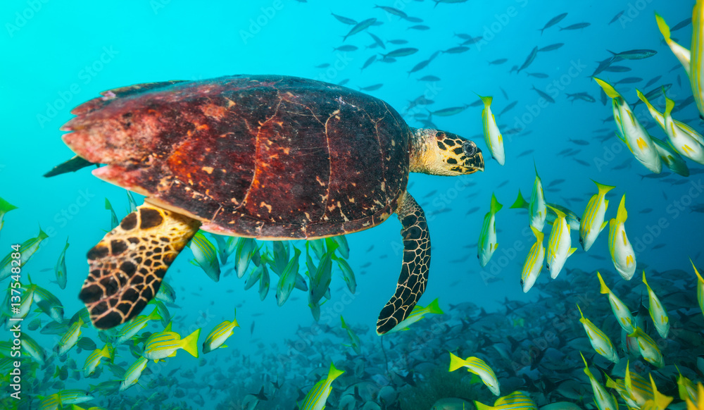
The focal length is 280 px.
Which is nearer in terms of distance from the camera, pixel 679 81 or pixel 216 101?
pixel 216 101

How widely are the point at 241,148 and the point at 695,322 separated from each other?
669cm

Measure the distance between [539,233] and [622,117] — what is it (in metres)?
1.30

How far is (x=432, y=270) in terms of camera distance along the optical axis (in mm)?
43531

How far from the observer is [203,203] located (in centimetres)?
209

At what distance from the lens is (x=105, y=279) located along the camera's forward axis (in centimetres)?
189

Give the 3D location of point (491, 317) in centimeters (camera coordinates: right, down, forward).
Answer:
(356, 286, 716)

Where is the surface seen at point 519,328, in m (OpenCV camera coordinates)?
(4.60, 3.40, 7.75)

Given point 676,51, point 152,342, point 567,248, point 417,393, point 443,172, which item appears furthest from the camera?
point 417,393

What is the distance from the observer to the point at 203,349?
3305 millimetres

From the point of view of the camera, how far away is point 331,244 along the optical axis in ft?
12.2

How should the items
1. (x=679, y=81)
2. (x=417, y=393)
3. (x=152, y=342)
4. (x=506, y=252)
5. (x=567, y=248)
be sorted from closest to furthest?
(x=567, y=248) < (x=152, y=342) < (x=417, y=393) < (x=679, y=81) < (x=506, y=252)

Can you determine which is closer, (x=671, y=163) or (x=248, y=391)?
(x=671, y=163)

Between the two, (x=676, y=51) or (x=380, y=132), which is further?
(x=380, y=132)

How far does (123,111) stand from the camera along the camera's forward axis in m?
2.12

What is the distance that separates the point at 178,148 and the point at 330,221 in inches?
51.8

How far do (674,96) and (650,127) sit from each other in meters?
4.90

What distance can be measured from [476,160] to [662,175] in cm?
830

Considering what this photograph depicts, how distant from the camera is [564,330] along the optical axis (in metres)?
5.91

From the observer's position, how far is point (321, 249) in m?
4.03

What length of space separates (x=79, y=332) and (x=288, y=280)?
2788mm

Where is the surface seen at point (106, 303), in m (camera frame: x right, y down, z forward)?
(-1.59, 0.64, 1.83)

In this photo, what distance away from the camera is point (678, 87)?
31406mm
